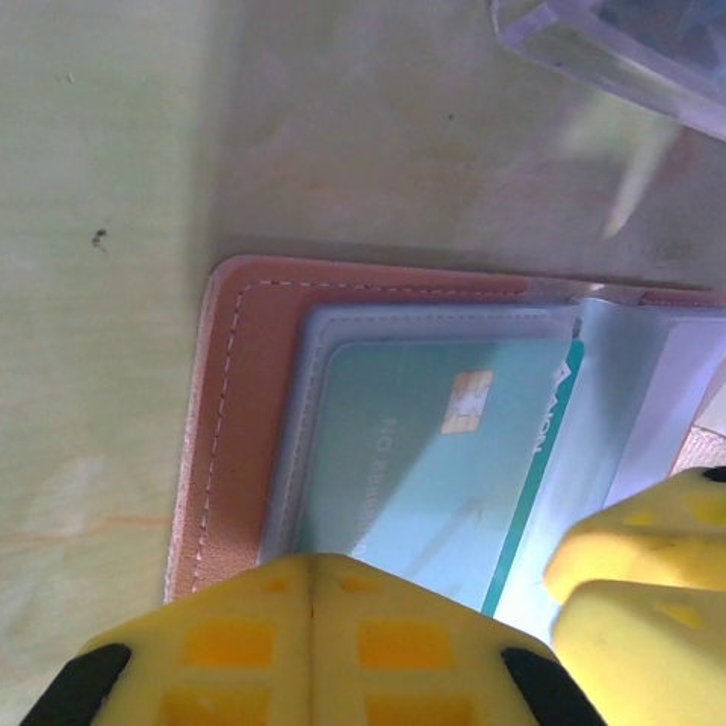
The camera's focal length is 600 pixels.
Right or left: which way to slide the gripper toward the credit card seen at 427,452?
Going by the photo, right.
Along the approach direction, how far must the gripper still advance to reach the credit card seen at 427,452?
Around 1.3 cm to go.
